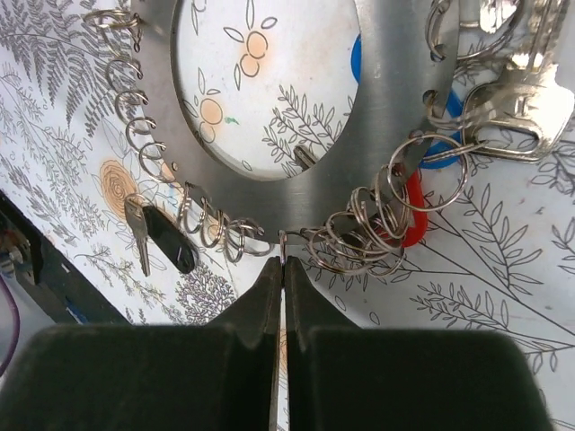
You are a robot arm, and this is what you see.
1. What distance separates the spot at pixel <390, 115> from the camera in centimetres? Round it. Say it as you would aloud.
Eleven centimetres.
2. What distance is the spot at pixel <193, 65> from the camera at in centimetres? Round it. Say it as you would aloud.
Fifteen centimetres.
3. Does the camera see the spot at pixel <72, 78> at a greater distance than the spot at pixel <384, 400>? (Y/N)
Y.
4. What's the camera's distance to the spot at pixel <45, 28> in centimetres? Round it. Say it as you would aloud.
Twenty centimetres.
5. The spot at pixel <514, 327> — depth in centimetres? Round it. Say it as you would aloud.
Twelve centimetres.
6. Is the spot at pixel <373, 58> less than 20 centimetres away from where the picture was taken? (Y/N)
Y.
